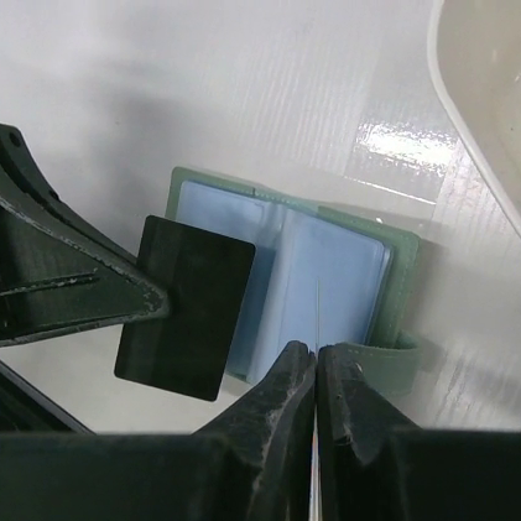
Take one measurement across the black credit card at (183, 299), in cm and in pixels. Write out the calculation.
True size: about 8.2 cm
Edges: (160, 387), (202, 231)
Size in pixels = sqrt((202 - 160)^2 + (387 - 231)^2) = 162 px
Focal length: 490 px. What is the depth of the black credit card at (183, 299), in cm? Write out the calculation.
Depth = focal length * true size / size in pixels = 490 * 8.2 / 162 = 24.8 cm
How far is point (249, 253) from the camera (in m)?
0.236
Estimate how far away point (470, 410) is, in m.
0.210
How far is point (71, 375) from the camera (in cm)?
34.5
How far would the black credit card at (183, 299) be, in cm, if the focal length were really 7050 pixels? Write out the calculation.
Depth = focal length * true size / size in pixels = 7050 * 8.2 / 162 = 356.9 cm
